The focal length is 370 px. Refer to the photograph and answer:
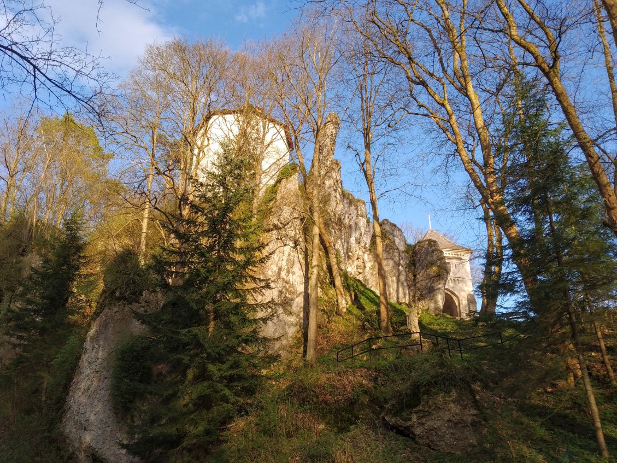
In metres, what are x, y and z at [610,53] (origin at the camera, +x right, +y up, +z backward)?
(8.84, 5.21, -10.96)

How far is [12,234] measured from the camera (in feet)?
76.5

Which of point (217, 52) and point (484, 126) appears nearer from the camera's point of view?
point (484, 126)

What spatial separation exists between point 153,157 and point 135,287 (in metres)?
5.50

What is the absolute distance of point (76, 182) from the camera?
24878 mm

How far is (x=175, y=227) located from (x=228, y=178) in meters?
2.77

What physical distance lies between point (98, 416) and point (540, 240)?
47.6 ft

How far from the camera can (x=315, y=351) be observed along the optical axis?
14828 mm

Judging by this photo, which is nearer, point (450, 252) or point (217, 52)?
point (217, 52)

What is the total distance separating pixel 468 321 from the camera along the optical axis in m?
20.8

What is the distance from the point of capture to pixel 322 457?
9.54 m

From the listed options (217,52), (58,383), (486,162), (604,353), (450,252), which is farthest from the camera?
(450,252)

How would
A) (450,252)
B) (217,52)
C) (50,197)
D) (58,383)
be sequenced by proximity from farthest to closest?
1. (450,252)
2. (50,197)
3. (217,52)
4. (58,383)

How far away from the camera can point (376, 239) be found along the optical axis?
1769cm

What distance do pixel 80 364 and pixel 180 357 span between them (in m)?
6.93

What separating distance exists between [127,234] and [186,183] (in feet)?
25.3

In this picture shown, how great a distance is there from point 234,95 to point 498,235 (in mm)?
14627

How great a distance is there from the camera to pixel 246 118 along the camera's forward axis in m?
20.5

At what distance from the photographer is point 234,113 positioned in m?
20.6

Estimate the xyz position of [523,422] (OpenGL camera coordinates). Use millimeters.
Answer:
(5410, -4794, -9395)

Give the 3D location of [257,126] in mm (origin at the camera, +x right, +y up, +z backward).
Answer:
(-2925, 6031, -21482)

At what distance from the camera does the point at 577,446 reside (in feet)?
27.3

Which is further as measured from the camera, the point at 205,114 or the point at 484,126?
the point at 205,114
